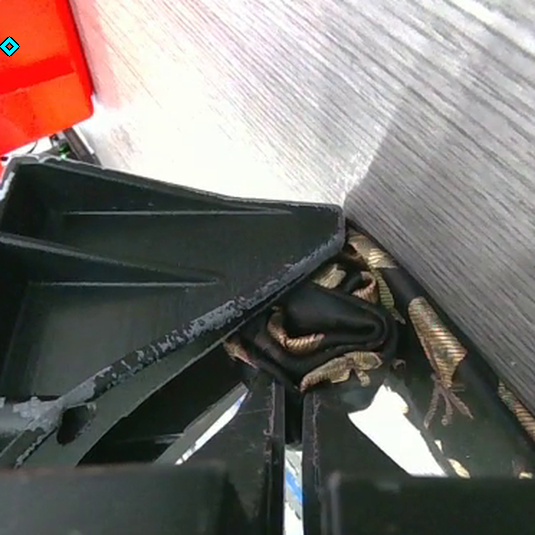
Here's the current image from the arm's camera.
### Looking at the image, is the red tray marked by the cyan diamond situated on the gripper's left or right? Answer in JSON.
{"result": "left"}

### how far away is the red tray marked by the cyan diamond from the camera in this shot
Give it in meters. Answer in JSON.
{"result_m": 0.286}

